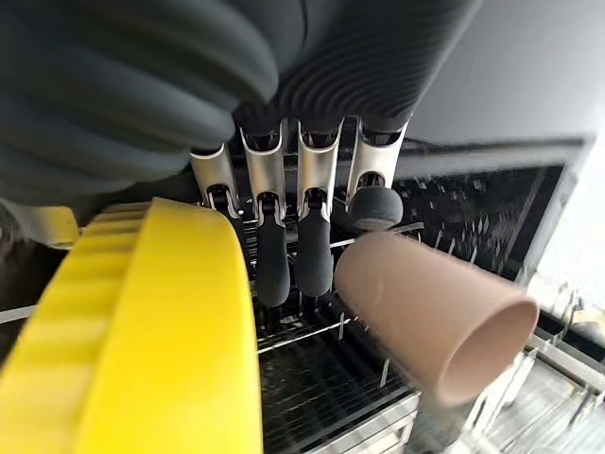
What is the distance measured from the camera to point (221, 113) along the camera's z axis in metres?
0.062

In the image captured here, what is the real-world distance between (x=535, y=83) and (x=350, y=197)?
0.178 meters

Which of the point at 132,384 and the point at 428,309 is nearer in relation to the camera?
the point at 132,384

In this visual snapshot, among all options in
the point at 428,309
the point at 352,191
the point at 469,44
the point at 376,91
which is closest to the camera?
the point at 376,91

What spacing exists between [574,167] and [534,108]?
0.130m

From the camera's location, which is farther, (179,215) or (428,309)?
(428,309)

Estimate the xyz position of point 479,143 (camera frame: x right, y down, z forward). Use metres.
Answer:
(0.125, -0.064, 0.192)

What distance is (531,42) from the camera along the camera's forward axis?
0.166m

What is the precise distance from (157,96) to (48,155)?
23 millimetres

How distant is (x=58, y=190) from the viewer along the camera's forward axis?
0.060m

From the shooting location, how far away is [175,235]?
78mm

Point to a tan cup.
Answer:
[435,318]

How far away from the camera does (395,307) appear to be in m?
0.207

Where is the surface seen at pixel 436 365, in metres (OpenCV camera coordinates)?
(0.087, 0.071, 0.173)

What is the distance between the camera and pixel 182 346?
0.180 feet

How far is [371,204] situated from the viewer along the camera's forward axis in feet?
0.311

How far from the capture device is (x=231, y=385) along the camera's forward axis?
0.052 m

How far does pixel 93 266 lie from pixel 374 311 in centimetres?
19.7
